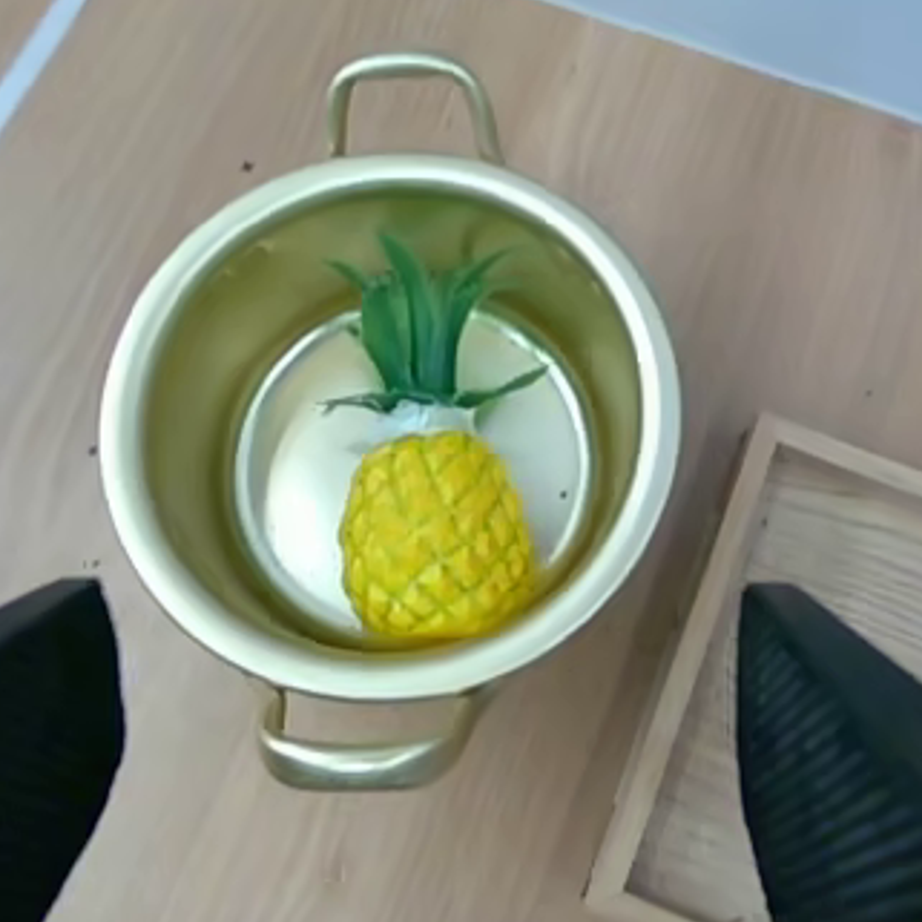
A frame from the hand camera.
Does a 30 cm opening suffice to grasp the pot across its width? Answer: yes
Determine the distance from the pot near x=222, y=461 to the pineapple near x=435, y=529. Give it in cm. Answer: around 9.5 cm
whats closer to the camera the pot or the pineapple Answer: the pineapple
